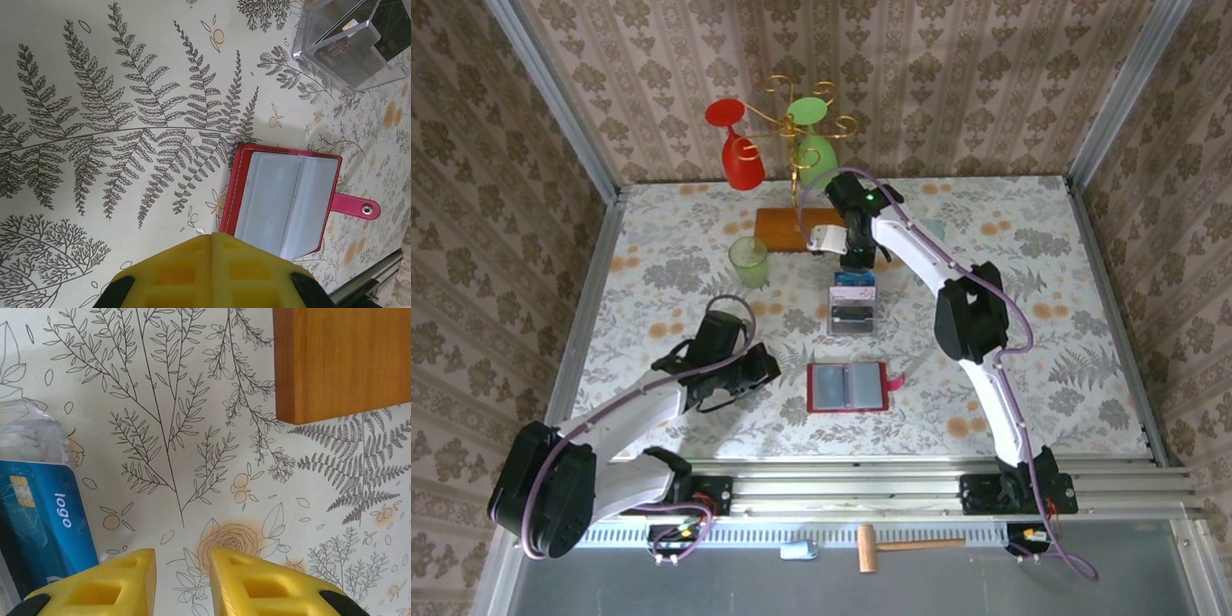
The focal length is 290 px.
- Up-down offset from the TCP line to the blue card at pixel [32, 511], per the wrist camera? [centimeters]
= up: 1.6
- What distance separates the blue card at pixel [32, 511] from the camera? [centimeters] Leave out the unit.
= 9.0
- Which direction, left or right, aligns the end effector with the blue card at pixel [32, 511]?
= left
